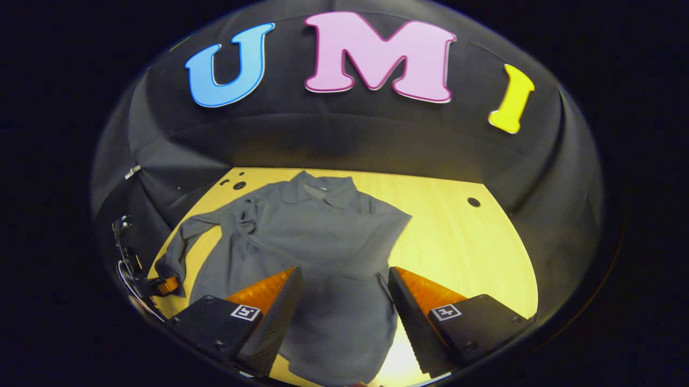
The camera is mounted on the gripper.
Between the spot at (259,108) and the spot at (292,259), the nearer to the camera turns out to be the spot at (292,259).
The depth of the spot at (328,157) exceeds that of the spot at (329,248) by 20.9cm.
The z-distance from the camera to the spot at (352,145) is 50.5cm.
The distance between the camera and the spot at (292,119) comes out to 42.2cm.
